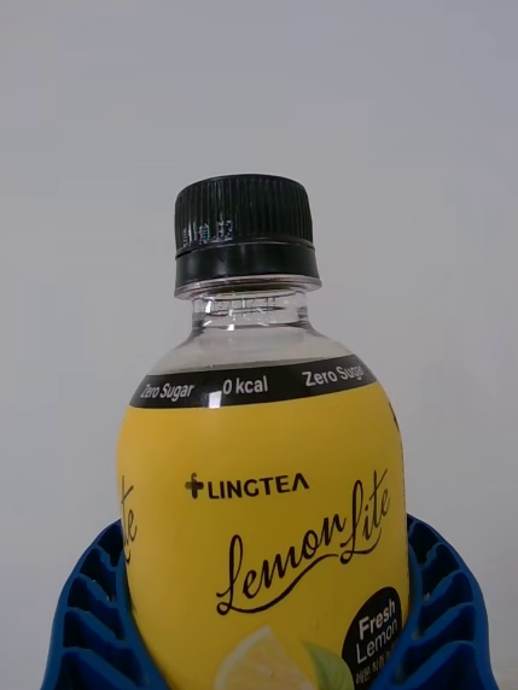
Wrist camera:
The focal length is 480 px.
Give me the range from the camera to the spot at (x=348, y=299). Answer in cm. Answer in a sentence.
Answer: The distance between the lens and the spot at (x=348, y=299) is 34.6cm.
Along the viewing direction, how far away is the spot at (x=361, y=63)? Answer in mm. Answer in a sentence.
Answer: The range from the camera to the spot at (x=361, y=63) is 358mm.
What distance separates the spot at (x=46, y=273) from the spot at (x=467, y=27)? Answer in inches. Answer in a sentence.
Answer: From the spot at (x=46, y=273) to the spot at (x=467, y=27) it is 14.4in.
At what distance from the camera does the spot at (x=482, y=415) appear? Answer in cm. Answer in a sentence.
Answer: Looking through the camera, the spot at (x=482, y=415) is about 32.9cm away.
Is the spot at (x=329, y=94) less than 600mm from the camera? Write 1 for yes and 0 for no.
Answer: 1
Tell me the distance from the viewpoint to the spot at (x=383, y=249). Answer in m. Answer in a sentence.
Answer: The range from the camera to the spot at (x=383, y=249) is 0.346m.
